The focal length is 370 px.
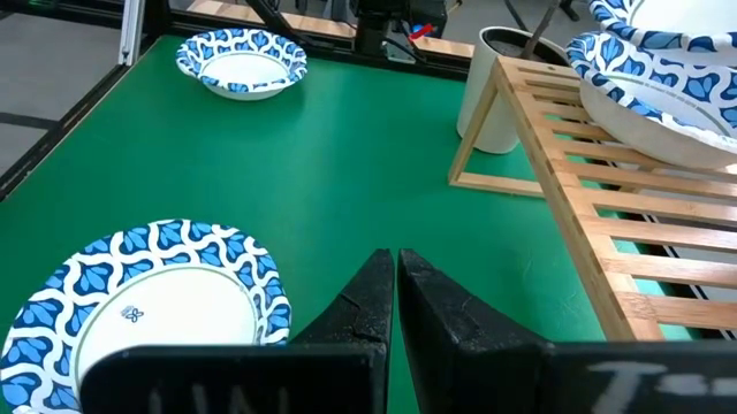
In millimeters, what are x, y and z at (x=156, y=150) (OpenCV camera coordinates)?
(-249, -69, 440)

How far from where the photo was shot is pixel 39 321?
0.828ft

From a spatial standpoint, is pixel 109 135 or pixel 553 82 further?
pixel 109 135

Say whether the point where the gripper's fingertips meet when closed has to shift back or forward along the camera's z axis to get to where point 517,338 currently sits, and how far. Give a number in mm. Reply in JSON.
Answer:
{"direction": "back", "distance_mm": 51}

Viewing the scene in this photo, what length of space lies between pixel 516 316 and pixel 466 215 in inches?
5.39

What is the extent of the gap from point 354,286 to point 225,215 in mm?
342

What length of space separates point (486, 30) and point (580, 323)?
0.401m

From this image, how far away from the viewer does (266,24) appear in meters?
0.661

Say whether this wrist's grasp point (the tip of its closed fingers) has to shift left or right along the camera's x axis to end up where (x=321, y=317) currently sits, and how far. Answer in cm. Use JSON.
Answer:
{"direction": "left", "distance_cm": 1.8}

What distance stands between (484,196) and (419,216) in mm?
102

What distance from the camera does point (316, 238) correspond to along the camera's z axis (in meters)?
0.387

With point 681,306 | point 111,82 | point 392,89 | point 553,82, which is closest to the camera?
point 681,306

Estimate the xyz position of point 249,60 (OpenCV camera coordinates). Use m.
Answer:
(-0.190, -0.241, 0.608)

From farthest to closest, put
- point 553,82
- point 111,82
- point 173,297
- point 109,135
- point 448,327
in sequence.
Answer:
point 111,82 → point 109,135 → point 553,82 → point 173,297 → point 448,327

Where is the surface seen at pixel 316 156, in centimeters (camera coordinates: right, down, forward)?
(-6.4, -6.5, 48.1)

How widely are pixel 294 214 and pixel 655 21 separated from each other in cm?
38.0

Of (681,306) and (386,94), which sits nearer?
(681,306)

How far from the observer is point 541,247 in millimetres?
426

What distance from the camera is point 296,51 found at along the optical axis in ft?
1.961

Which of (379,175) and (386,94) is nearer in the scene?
(379,175)

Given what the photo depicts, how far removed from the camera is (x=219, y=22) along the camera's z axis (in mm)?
685

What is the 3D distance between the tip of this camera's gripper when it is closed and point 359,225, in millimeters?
301

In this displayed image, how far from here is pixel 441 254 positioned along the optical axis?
398mm

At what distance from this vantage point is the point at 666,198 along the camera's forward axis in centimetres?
25.7

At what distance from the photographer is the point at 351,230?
15.90 inches

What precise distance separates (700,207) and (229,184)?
1.370 ft

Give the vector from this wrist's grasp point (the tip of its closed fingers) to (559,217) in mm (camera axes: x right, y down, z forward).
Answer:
(114, -12, 131)
